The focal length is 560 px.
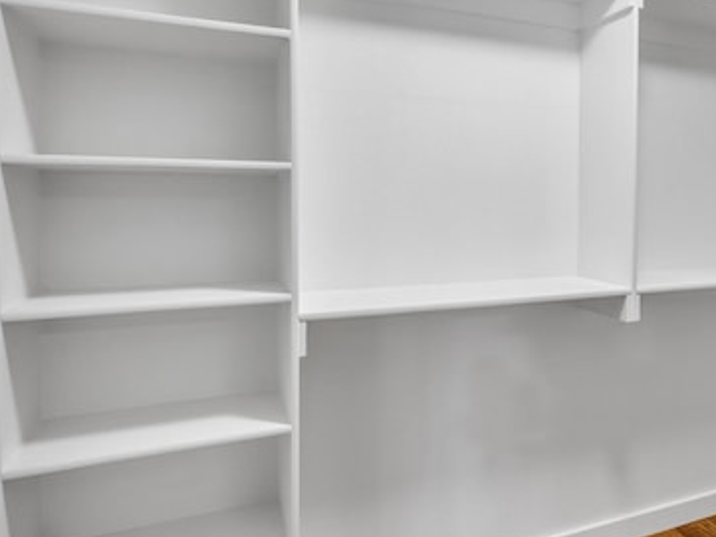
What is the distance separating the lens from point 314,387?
182 cm

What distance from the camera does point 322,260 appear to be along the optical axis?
179 cm

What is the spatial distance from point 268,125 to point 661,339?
5.60 ft

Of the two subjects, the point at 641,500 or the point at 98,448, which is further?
the point at 641,500

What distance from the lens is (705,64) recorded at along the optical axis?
6.79 feet

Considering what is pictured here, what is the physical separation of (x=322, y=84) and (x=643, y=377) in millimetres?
1654

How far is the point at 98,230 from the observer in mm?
1603

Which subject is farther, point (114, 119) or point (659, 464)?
point (659, 464)

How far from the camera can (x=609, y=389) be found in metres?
2.11

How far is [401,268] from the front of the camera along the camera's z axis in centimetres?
185

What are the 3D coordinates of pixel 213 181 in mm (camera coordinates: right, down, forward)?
(-394, -253, 1661)

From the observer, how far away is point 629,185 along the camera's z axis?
1.72 meters

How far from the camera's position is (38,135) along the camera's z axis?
154 cm

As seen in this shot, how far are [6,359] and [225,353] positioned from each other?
1.67 feet

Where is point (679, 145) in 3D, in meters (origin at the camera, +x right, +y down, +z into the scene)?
(1.31, -0.50, 2.09)

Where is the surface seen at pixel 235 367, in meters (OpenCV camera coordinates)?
(-0.33, 0.27, 1.73)

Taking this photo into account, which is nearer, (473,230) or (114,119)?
(114,119)

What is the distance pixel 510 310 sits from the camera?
6.41ft

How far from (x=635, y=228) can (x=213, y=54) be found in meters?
1.38

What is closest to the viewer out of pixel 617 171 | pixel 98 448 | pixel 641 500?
pixel 98 448

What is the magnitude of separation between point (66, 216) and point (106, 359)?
1.27 ft

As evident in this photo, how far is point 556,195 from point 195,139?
1214mm

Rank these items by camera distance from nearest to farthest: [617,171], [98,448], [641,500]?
[98,448] → [617,171] → [641,500]
